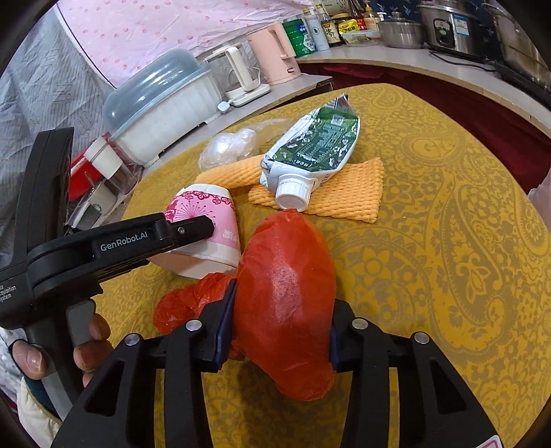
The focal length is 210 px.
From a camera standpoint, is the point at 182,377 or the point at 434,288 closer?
the point at 182,377

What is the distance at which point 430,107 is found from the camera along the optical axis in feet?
0.764

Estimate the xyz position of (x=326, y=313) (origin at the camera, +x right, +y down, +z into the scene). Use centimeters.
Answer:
(2.1, 3.5, 8.5)

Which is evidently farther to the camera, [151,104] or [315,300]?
[151,104]

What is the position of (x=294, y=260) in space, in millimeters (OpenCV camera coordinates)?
(8, 13, 94)

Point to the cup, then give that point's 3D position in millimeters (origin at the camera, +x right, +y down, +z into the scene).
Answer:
(225,217), at (-47, -13, 192)

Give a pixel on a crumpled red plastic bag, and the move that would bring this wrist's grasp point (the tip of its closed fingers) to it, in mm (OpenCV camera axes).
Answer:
(285, 303), offset (2, -7, -45)

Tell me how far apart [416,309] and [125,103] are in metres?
0.821

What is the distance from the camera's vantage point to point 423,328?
0.340 ft

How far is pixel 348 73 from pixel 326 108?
52.7 cm

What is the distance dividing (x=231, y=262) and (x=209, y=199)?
65 millimetres

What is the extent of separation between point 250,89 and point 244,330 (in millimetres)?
717

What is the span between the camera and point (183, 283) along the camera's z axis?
21.0 centimetres

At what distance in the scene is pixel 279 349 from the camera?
0.079 metres

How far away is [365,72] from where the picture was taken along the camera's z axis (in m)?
0.464

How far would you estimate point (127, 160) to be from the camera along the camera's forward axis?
0.557 metres

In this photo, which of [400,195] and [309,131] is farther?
[309,131]

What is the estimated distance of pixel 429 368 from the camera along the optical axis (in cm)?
4.7

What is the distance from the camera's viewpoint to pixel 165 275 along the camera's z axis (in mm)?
228
